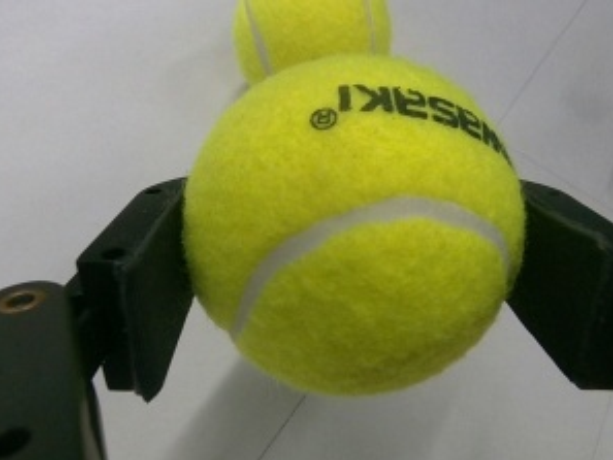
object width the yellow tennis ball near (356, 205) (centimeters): 6.5
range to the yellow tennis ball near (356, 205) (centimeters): 7.0
